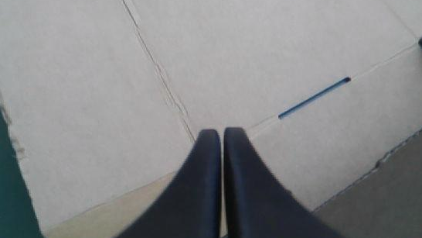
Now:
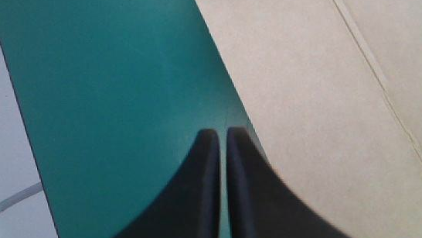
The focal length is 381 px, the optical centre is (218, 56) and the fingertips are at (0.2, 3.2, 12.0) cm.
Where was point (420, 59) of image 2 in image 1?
[169, 0]
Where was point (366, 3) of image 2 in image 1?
out of view
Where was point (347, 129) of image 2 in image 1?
[99, 65]
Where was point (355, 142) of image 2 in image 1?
[104, 76]
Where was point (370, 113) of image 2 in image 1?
[122, 48]
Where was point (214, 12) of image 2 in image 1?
out of view
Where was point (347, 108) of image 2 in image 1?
[100, 46]
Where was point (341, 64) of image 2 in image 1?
[99, 4]
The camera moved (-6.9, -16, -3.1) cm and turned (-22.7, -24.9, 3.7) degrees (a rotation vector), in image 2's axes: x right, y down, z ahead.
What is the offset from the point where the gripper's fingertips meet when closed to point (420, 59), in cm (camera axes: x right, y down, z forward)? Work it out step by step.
In image 1: (169, 0)
Lens distortion: small
Without the rotation = (169, 0) rotated by (22.7, 24.9, -3.7) degrees = (337, -184)
Disparity in y = -184 - 59 = -243 px
Pixels from centre = -184 - 56 = -240 px
Depth = (focal length · move down - pixels from centre · move ahead) / disparity = (381 · (-16) - (-240) · (-3.1)) / (-243) = (-6096 - 744) / (-243) = -6840 / (-243) = 28.1 cm
Right of the camera ≈ 14.7 cm
Down from the camera ≈ 0.2 cm
From the fingertips = (right, down, depth) - fingertips = (14.7, 0.2, 28.1) - (0.2, 3.2, 12.0) = (14.5, -3.0, 16.1) cm
Would closing now pinch that exact spot? no
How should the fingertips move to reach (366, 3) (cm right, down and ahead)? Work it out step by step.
In image 1: out of view, so can't triangulate
Depth ≈ 29.7 cm
Right of the camera = (x - centre x) · depth / focal length = (366 - 218) · 29.7 / 381 = 11.5 cm
Down from the camera = (y - centre y) · depth / focal length = (3 - 56) · 29.7 / 381 = -4.1 cm
From the fingertips = (right, down, depth) - fingertips = (11.5, -4.1, 29.7) - (0.2, 3.2, 12.0) = (11.3, -7.3, 17.7) cm
Would closing now pinch that exact spot? no
